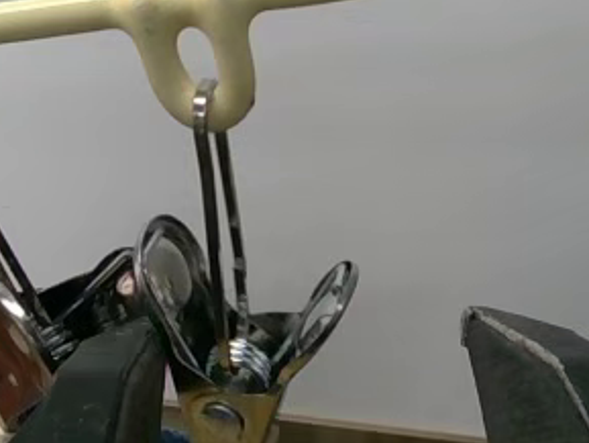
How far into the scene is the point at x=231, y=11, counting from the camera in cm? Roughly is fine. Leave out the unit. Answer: 13
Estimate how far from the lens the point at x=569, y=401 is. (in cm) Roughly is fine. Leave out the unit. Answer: 8
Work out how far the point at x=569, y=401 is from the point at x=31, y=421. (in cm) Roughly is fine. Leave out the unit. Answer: 5
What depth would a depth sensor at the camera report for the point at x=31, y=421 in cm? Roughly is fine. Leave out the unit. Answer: 8
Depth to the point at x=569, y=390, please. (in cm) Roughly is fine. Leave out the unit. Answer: 8
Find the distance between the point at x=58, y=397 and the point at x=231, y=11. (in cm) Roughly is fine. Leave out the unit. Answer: 7
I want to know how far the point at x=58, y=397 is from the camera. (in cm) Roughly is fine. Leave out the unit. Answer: 8
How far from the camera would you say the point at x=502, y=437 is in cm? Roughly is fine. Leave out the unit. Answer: 10
